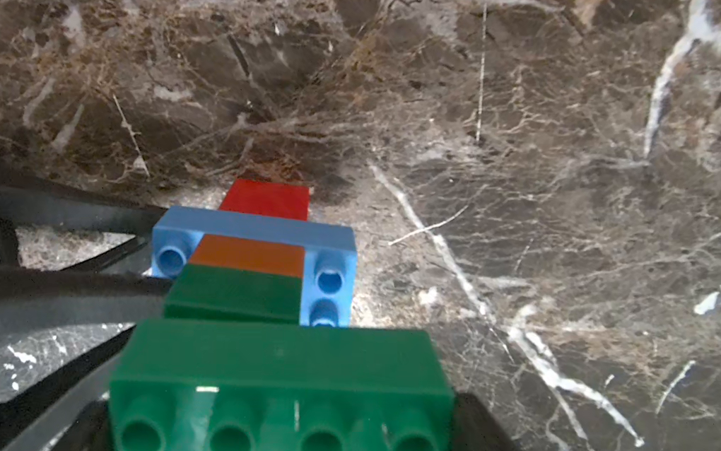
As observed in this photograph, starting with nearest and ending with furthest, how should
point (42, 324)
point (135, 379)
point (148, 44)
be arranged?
point (135, 379)
point (42, 324)
point (148, 44)

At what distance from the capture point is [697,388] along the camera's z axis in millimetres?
247

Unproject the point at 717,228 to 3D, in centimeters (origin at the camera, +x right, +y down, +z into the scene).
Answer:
(14.1, -0.1, 22.0)

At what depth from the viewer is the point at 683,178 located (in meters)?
0.212

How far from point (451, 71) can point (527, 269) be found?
86 millimetres

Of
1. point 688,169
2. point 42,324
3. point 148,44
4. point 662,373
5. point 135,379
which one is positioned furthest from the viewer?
point 662,373

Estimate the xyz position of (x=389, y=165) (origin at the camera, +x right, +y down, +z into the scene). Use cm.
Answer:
(1.1, -2.4, 20.0)

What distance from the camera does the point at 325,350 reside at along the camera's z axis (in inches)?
3.95

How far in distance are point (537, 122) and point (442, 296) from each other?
0.258 ft

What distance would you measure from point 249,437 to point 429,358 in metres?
0.038

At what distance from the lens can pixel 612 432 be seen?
0.253m

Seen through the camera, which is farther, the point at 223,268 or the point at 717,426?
the point at 717,426

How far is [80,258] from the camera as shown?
20.3 cm

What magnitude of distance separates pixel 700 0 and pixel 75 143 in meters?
0.249

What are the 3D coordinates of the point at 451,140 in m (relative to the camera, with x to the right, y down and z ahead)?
(0.035, -0.033, 0.199)

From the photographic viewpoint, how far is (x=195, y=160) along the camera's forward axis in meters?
0.192

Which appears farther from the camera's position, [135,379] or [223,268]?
[223,268]

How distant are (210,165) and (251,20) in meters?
0.059

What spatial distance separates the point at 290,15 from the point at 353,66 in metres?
0.031

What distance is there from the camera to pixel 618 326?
0.766 feet

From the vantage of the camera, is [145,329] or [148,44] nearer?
[145,329]

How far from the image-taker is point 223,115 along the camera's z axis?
187 millimetres

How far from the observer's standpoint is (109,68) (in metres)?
0.176
